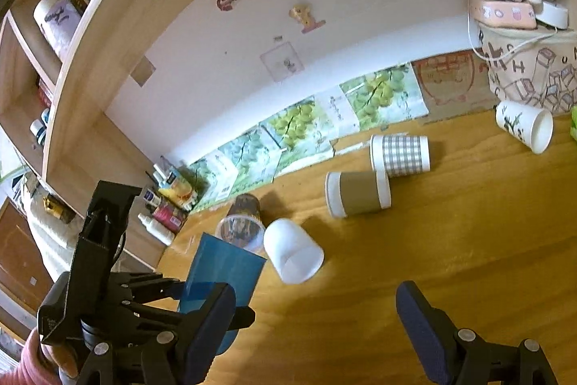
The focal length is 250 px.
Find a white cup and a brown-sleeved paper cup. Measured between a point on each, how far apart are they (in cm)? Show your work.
White cup: pixel (296, 256), depth ≈ 31.7 cm
Brown-sleeved paper cup: pixel (352, 192), depth ≈ 32.4 cm
Offset in the image plane ≈ 11.0 cm
Depth offset = 32.4 − 31.7 = 0.7 cm
Total distance = √(offset in the image plane² + depth offset²) = √(11.0² + 0.7²) = 11.0 cm
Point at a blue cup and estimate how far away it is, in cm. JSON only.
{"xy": [219, 261], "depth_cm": 18.6}
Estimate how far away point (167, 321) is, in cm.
13.4
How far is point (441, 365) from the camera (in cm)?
6.4
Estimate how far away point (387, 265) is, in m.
0.300
